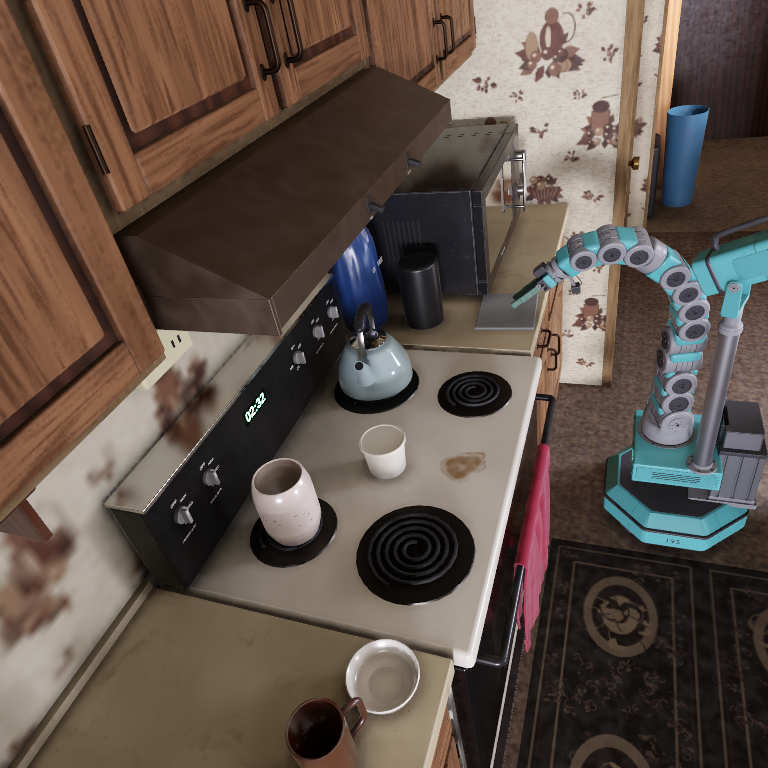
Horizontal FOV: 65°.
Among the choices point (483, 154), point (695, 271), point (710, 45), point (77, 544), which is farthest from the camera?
point (710, 45)

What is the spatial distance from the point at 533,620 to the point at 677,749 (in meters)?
0.648

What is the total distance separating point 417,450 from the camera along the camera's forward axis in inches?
55.62

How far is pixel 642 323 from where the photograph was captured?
126.93 inches

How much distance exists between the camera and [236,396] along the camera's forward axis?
1.291 meters

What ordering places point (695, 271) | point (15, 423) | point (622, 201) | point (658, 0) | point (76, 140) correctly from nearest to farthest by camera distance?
point (15, 423), point (76, 140), point (695, 271), point (622, 201), point (658, 0)

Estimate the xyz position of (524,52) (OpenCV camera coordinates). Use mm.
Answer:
(495, -1167, 2130)

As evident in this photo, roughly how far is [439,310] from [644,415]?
2.710 ft

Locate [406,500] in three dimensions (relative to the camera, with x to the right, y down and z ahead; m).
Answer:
(0.048, 0.249, 1.295)

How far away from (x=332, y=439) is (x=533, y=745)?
1.053 metres

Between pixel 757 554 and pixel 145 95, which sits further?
pixel 757 554

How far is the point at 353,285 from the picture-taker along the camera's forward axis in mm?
1749

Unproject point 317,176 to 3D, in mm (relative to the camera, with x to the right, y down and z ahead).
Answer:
(-99, -308, 899)

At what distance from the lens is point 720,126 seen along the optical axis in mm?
5127

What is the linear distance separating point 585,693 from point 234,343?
1428 millimetres

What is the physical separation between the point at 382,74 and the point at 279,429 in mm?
829

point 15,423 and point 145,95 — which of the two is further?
point 145,95

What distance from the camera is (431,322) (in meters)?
1.806

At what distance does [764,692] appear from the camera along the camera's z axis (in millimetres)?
1709

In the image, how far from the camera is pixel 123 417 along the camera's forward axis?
44.45 inches

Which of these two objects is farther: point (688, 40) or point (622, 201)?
point (688, 40)

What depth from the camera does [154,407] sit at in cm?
120.4

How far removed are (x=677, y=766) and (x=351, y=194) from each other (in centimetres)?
168.9
